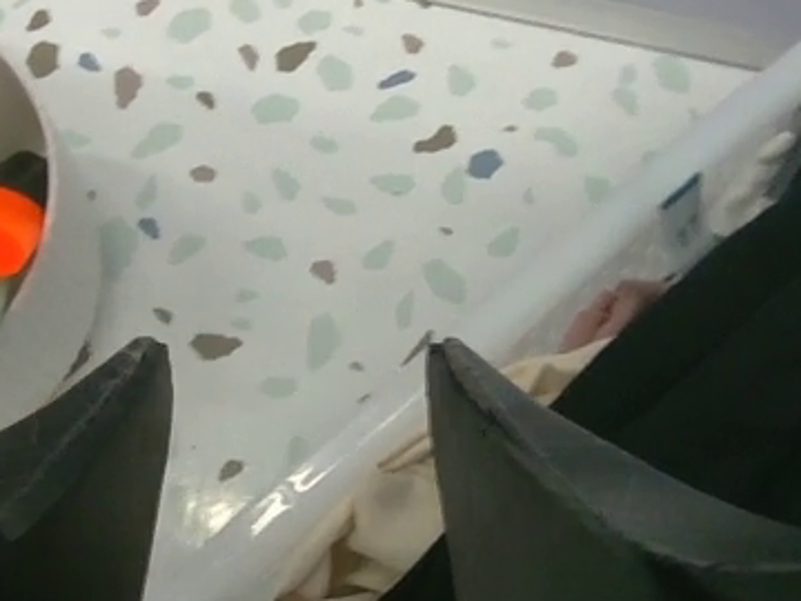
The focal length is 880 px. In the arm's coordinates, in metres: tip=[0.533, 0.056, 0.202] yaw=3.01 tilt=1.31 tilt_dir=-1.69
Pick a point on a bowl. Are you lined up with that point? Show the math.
Bowl: at (58, 312)
Going straight down, the gripper lands at: (302, 456)
Offset right in the picture: about -0.077 m
Offset up in the picture: about 0.050 m
Picture right, in the arm's axes = (cos(yaw), sin(yaw)) = (cos(3.01), sin(3.01)) = (-0.991, 0.131)
Picture up, in the arm's axes = (-sin(yaw), cos(yaw)) = (-0.131, -0.991)
Move = offset right * picture right + offset up * picture up = -0.077 * (-0.991, 0.131) + 0.050 * (-0.131, -0.991) = (0.070, -0.060) m
Target = tip + move = (0.533, 0.056) + (0.070, -0.060) = (0.603, -0.004) m
Length of the move = sqrt(0.070^2 + (-0.060)^2) = 0.092 m
Lined up (within 0.02 m)? 0.092 >= 0.02, so no
